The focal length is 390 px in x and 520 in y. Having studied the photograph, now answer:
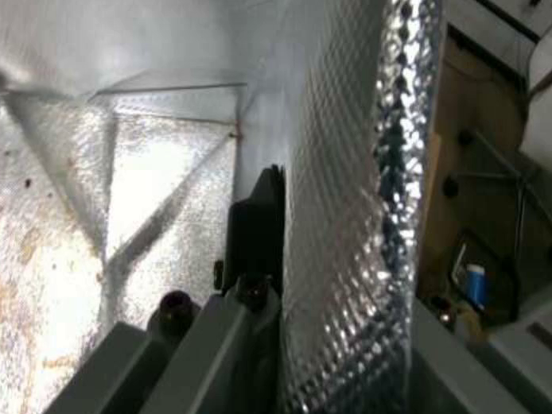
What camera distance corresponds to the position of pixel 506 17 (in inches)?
85.24

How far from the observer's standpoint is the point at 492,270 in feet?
5.636

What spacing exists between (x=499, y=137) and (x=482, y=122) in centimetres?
10.6

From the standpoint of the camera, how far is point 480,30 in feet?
8.235

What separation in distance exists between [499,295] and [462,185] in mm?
429

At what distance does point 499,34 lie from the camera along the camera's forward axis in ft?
8.128

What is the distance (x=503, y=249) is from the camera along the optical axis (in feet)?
5.958

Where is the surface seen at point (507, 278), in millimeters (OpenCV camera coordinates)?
(978, 225, 1723)

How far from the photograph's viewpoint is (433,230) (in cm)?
171.2

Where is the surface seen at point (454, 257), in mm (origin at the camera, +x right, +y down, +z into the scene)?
(738, 154, 1675)

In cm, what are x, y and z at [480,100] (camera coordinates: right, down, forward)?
(122.9, -48.7, 239.2)

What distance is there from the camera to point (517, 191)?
198.8cm

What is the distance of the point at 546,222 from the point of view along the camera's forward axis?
6.377ft

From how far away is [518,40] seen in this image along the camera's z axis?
2.442m
